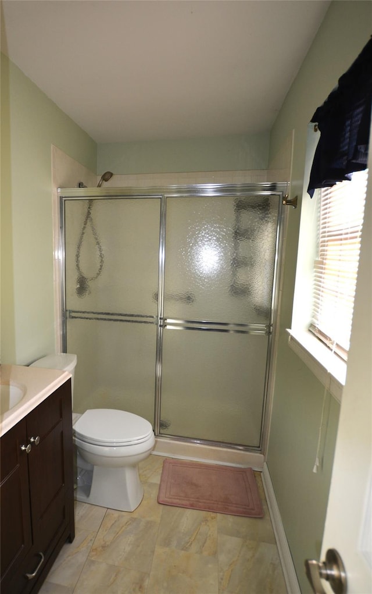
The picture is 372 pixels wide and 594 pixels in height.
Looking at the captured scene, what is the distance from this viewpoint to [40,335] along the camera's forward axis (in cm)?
170

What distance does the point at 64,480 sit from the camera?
118cm

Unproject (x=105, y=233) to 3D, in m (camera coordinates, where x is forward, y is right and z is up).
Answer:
(1.87, -0.61, 0.48)

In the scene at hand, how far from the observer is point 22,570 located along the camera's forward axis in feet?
2.98

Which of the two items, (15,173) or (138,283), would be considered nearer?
(15,173)

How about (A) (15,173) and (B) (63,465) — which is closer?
(B) (63,465)

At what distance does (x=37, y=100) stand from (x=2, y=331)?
1421 mm

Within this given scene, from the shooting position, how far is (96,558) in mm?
1204

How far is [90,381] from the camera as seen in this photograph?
2.03 meters

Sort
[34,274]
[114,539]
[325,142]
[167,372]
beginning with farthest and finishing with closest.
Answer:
[167,372] → [34,274] → [114,539] → [325,142]

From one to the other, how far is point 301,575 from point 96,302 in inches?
73.5

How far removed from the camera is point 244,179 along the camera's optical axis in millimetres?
2164

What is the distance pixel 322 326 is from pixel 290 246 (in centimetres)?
54

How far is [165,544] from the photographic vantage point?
1276mm

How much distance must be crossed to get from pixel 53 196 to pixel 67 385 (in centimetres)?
133

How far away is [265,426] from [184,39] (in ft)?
7.65

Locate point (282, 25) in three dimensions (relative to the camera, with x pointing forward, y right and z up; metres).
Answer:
(1.10, 0.43, 1.21)

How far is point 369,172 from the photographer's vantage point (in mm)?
413

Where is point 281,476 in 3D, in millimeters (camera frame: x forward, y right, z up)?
(1382, 532, -996)

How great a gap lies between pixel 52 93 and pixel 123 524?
104 inches

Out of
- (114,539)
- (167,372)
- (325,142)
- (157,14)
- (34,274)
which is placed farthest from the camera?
(167,372)

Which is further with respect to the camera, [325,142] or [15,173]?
[15,173]

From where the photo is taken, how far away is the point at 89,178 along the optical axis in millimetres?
2207
